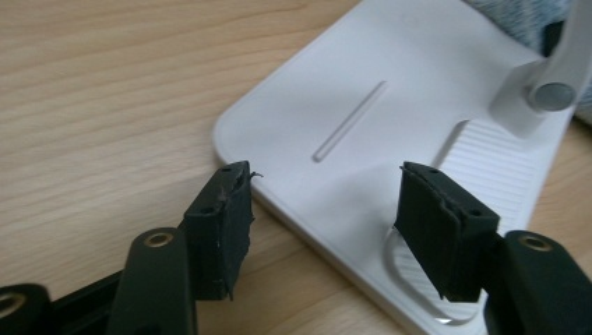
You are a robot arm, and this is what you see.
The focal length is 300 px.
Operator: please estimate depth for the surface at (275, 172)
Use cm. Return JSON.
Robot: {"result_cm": 12.7}
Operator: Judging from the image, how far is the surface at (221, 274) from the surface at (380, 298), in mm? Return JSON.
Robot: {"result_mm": 71}
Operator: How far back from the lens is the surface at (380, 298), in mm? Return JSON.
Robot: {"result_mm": 114}
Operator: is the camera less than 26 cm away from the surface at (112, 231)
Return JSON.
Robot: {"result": true}
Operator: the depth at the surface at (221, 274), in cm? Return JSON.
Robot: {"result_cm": 7.0}
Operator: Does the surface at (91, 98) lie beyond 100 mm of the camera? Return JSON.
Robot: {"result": true}
